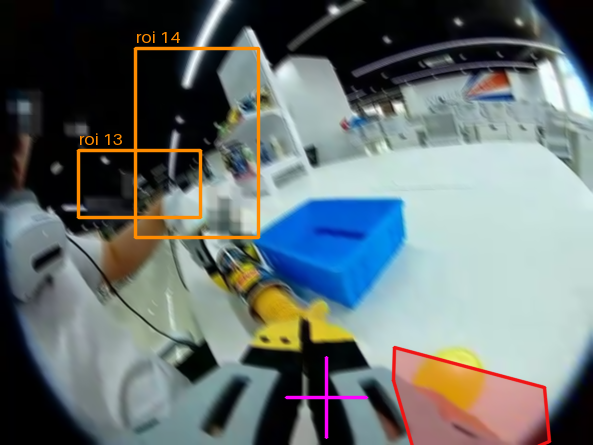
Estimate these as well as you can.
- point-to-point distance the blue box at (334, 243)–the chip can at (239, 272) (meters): 0.19
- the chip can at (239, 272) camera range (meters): 0.28
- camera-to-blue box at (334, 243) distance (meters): 0.38
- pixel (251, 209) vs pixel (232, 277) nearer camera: pixel (232, 277)
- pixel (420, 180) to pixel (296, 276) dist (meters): 0.46
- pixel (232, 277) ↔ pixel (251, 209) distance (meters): 0.73
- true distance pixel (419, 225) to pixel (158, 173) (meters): 7.12
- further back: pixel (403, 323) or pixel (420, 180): pixel (420, 180)
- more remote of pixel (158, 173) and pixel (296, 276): pixel (158, 173)
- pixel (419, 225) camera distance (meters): 0.32
